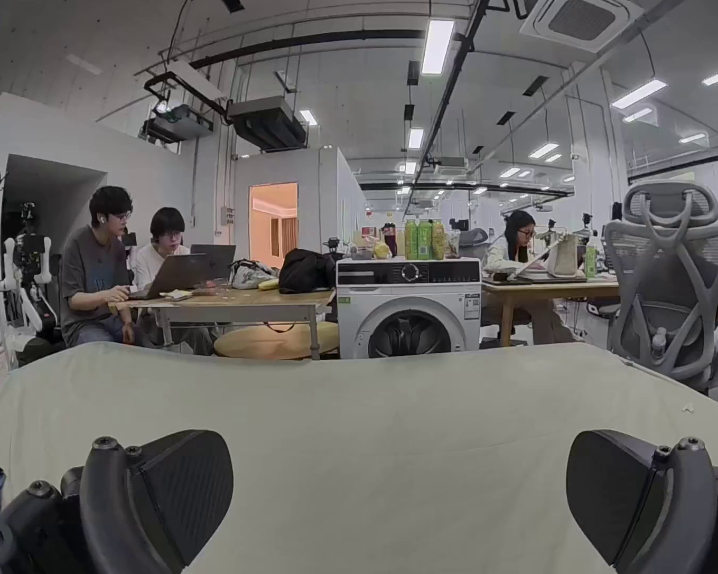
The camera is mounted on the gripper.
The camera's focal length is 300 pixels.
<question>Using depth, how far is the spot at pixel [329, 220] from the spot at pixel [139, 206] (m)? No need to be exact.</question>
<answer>~3.7m</answer>
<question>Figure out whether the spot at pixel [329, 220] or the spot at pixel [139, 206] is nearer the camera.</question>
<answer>the spot at pixel [139, 206]</answer>
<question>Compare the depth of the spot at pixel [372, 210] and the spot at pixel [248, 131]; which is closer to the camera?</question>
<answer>the spot at pixel [248, 131]</answer>
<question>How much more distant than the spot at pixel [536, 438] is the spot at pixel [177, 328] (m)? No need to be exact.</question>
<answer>~1.0m</answer>
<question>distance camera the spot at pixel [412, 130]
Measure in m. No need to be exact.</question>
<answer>~6.0m</answer>
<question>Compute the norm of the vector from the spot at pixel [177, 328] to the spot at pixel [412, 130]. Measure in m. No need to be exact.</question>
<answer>~6.2m</answer>
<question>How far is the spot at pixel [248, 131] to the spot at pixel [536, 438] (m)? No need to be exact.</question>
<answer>~5.9m</answer>
